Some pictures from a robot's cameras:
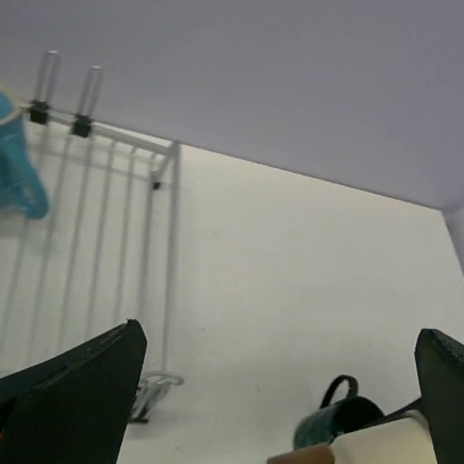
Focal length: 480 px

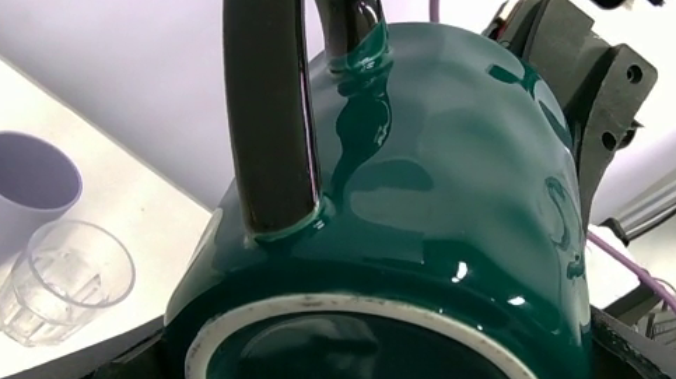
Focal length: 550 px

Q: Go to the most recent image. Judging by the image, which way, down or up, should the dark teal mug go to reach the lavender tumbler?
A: Up
